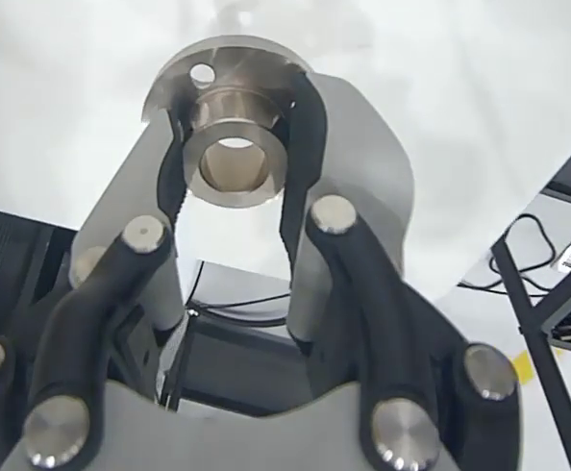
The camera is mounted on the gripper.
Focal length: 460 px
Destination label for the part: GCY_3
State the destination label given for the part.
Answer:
The destination label is GCY_3.
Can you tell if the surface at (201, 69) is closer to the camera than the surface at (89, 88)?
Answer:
yes
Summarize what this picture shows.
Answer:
A robotic gripper is holding a flanged, hollow metal part over a white surface, with dark frames and cables in the background.
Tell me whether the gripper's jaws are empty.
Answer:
No, they aren't empty.
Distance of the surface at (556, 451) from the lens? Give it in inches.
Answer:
roughly 75.0 in
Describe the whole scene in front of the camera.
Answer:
A two-fingered gripper with grey and black linkages holds a shiny metal part with a flange and a hollow round centre. Behind it is a bright white surface, with dark framework and black cables visible lower down and to the right.
